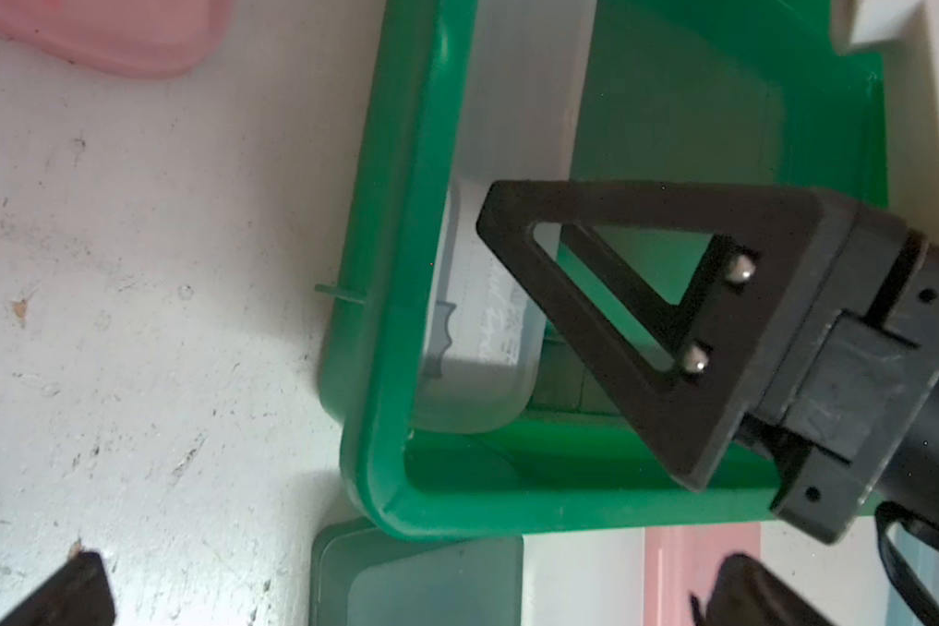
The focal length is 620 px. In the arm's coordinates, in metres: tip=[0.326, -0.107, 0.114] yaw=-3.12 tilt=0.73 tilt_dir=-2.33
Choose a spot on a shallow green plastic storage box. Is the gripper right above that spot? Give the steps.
Shallow green plastic storage box: at (720, 96)
Going straight down, the gripper lands at: (222, 432)
Error right in the picture ≈ 0.238 m
Error up in the picture ≈ 0.120 m
Picture right, in the arm's axes = (cos(yaw), sin(yaw)) = (cos(-3.12), sin(-3.12)) = (-1.000, -0.022)
Picture up, in the arm's axes = (-sin(yaw), cos(yaw)) = (0.022, -1.000)
Move = error right * picture right + error up * picture up = 0.238 * (-1.000, -0.022) + 0.120 * (0.022, -1.000) = (-0.235, -0.125) m
Goal = tip + move = (0.326, -0.107) + (-0.235, -0.125) = (0.091, -0.232) m
Length of the move = sqrt((-0.235)^2 + (-0.125)^2) = 0.266 m
Lined up (within 0.02 m)? 0.266 >= 0.02, so no
